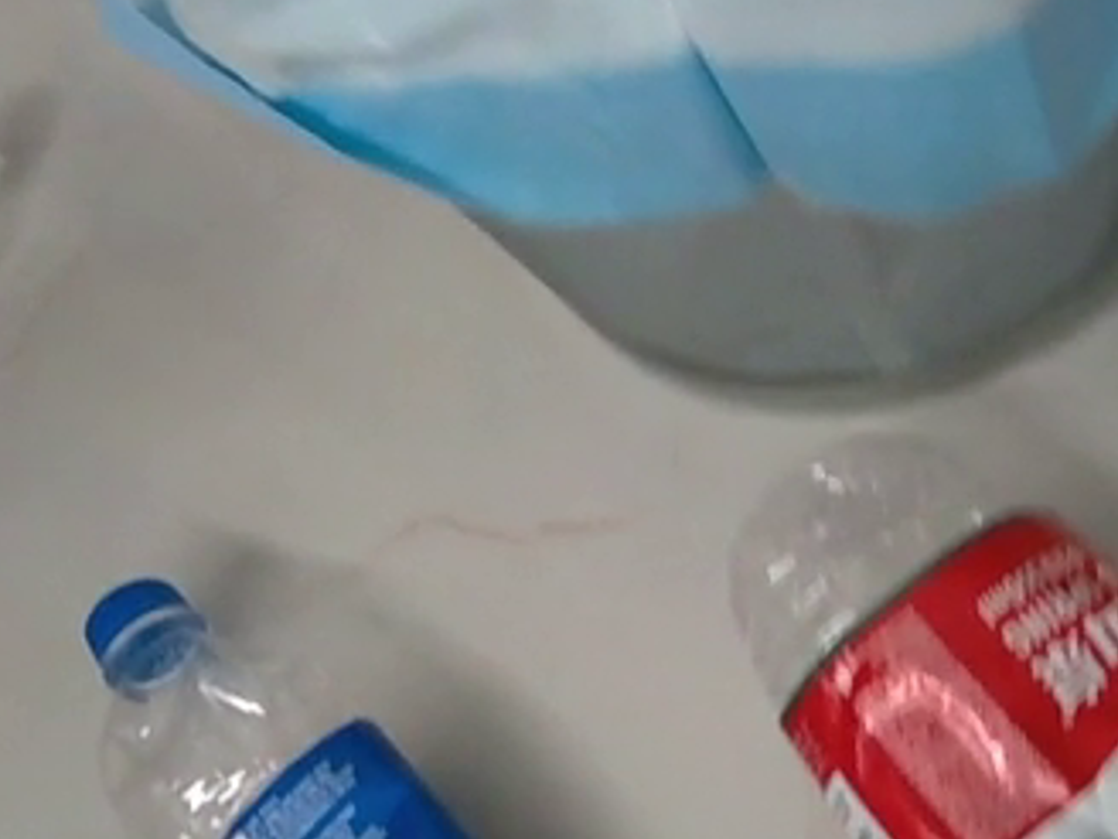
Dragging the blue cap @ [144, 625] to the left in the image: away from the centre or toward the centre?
away from the centre

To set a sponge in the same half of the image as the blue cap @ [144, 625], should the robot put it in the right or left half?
left

